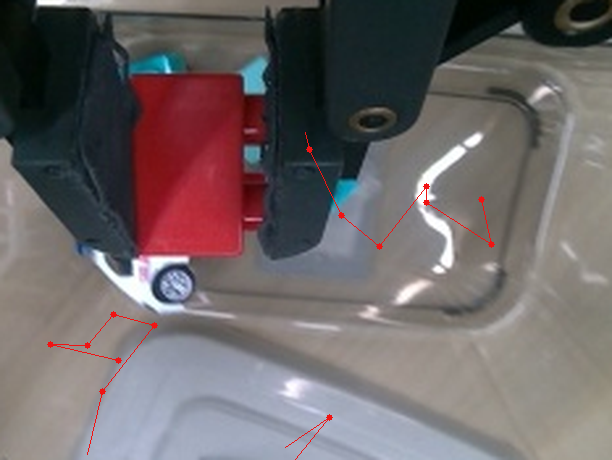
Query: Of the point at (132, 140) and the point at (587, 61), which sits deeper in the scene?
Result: the point at (587, 61)
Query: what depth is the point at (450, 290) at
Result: about 0.275m
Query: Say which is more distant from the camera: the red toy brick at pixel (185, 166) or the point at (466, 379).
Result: the point at (466, 379)
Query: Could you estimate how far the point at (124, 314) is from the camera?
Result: about 0.275m
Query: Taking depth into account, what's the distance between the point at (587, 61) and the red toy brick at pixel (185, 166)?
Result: about 0.199m
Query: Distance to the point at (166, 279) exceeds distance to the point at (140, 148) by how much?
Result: about 0.114m
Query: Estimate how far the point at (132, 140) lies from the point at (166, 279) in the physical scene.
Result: about 0.123m
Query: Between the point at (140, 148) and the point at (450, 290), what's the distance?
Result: about 0.202m
